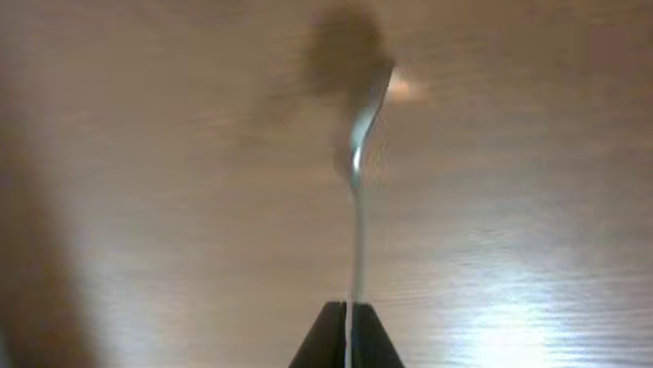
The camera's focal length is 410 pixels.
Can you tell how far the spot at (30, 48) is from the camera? 22 centimeters.
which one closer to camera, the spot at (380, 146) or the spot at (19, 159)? The spot at (380, 146).
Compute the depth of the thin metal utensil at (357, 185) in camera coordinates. 21 centimeters.
